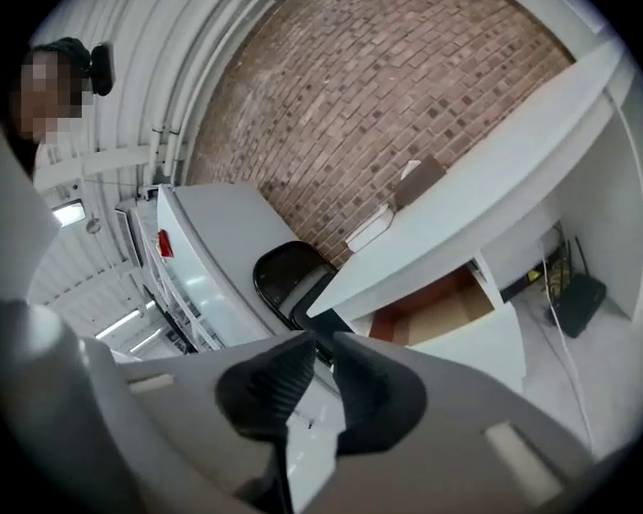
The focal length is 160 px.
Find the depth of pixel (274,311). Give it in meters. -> 0.566m
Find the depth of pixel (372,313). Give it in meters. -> 0.450m
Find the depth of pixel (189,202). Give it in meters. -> 0.593m
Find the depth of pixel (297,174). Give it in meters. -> 0.888m
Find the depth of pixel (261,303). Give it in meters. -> 0.582m
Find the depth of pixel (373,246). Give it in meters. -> 0.480m
